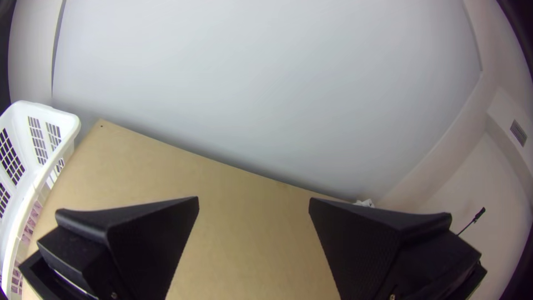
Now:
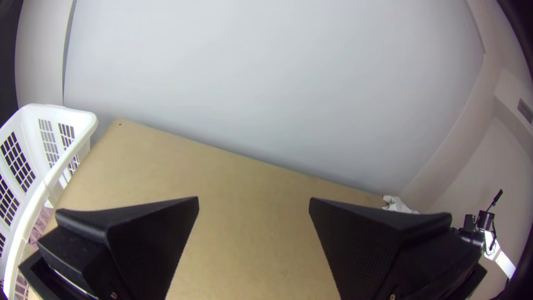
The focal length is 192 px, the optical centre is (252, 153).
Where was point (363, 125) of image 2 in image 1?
[343, 135]
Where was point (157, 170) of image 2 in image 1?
[135, 174]
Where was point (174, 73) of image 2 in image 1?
[156, 76]
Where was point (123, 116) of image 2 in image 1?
[108, 115]
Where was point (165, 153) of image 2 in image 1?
[143, 157]
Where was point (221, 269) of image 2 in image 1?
[186, 269]
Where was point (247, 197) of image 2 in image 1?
[217, 203]
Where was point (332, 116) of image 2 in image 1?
[311, 125]
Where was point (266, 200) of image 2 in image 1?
[235, 206]
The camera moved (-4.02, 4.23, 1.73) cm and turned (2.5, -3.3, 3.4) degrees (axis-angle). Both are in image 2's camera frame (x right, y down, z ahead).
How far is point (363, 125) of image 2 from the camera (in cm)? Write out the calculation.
Same point in image 1: (343, 135)
Lens distortion: too large to triangulate
Estimated depth ~ 63.2 cm
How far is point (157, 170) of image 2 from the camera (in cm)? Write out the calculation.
Same point in image 1: (135, 174)
Lens distortion: too large to triangulate
Estimated depth ~ 36.3 cm
